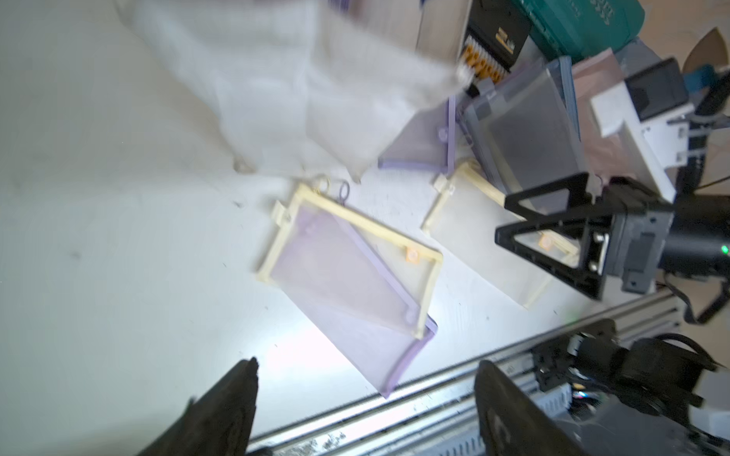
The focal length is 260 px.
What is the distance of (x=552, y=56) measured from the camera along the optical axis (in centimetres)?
44.2

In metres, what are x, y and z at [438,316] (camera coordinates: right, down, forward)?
(0.107, 0.122, 0.380)

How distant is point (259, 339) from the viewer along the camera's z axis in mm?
319

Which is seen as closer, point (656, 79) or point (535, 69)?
point (656, 79)

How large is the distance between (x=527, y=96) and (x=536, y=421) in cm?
42.5

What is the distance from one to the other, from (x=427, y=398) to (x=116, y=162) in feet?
1.550

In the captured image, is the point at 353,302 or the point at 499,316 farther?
the point at 499,316

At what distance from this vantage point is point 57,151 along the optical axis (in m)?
0.272

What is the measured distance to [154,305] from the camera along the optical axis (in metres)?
0.292

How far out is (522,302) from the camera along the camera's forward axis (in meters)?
0.423

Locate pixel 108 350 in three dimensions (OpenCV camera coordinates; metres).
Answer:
(-0.275, 0.123, 0.280)

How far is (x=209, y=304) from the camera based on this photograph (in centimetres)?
30.6

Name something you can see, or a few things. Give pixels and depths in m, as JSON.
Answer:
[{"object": "cream-trimmed pencil pouch", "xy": [349, 265], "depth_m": 0.347}]

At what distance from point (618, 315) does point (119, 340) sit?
77.3 cm

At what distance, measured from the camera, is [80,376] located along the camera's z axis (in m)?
0.274

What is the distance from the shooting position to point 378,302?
35.5 centimetres

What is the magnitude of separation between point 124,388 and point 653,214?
491 mm
